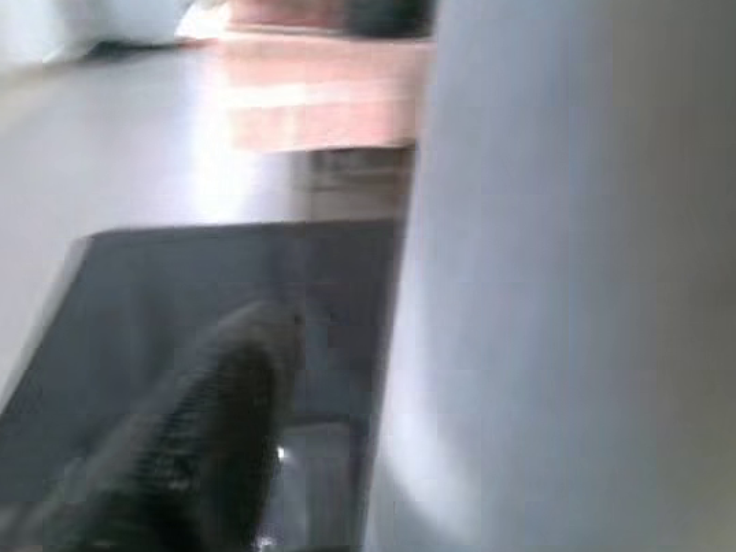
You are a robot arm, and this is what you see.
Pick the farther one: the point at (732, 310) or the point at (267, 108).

point at (267, 108)

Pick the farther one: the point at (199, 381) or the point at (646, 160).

point at (199, 381)

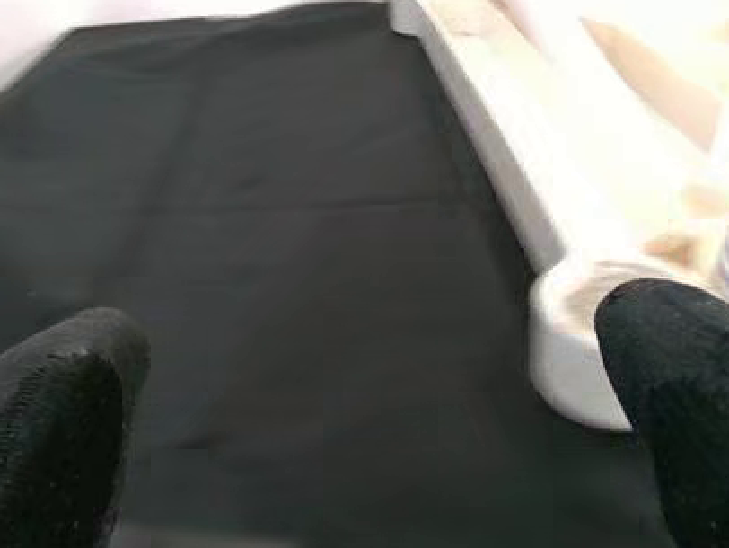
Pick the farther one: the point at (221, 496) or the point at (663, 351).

point at (221, 496)

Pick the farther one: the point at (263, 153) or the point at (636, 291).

point at (263, 153)

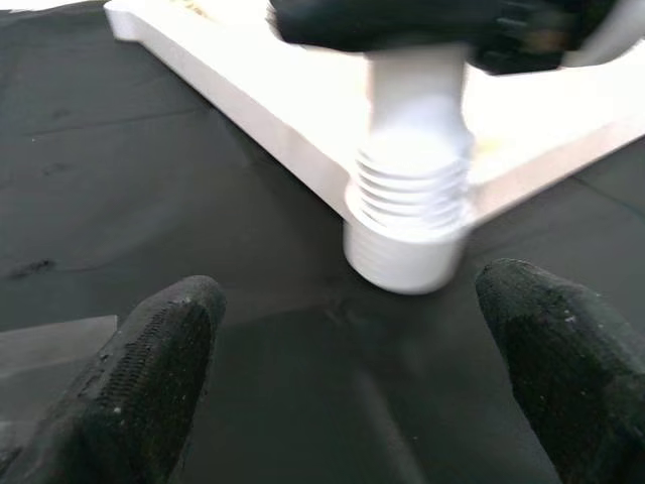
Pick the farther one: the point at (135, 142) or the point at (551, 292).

point at (135, 142)

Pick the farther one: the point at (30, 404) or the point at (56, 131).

point at (56, 131)

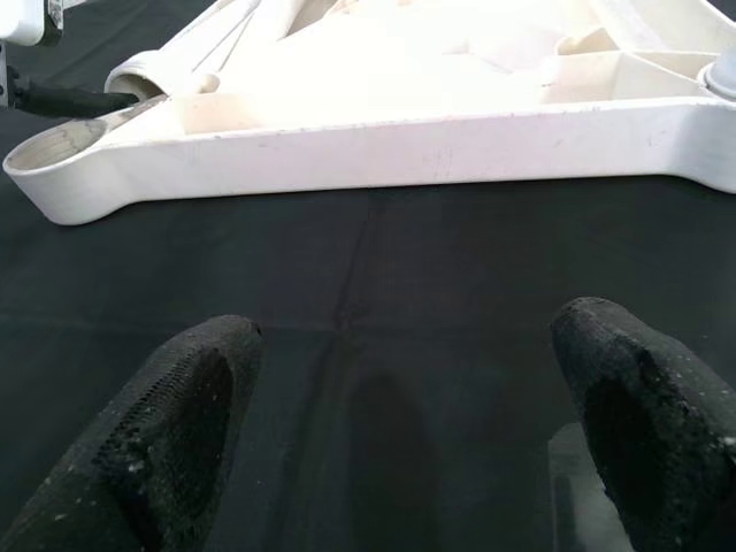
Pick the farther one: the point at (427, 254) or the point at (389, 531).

point at (427, 254)

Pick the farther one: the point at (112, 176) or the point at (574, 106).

point at (112, 176)

